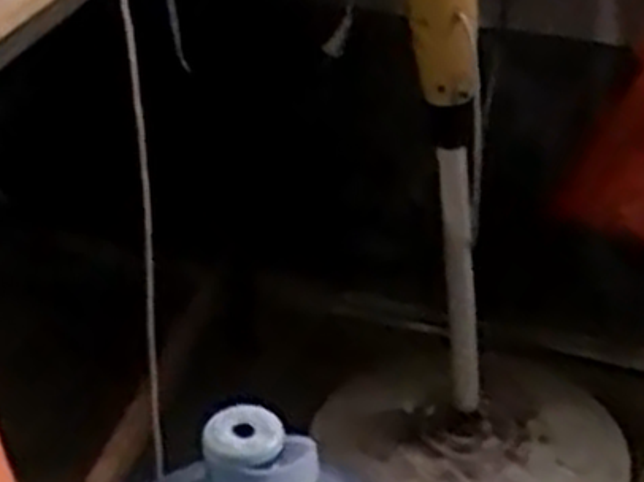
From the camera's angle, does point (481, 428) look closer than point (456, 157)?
No

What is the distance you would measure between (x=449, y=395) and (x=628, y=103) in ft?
1.386

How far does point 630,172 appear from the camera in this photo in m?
1.454

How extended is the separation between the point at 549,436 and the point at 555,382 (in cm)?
21.1

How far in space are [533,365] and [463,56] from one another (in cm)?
56.5

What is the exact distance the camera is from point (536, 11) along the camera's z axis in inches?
58.00

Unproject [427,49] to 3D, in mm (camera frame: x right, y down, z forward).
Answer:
(109, -197, 1242)

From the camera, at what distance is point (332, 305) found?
171.7 cm

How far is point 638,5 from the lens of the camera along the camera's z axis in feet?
4.637

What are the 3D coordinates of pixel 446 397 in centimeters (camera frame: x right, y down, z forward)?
(15.4, 19.4, 149.9)

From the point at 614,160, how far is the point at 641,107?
73 mm

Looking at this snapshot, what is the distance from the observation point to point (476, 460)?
4.598 feet

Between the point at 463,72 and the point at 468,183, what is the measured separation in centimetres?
13.9

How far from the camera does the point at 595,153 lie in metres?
1.487

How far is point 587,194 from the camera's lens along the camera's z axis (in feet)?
4.847

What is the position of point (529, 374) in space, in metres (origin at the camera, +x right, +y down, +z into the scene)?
(0.284, 0.184, 1.650)

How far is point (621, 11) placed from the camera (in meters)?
1.435

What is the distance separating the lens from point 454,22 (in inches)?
47.38

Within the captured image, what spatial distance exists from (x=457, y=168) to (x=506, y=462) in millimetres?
346
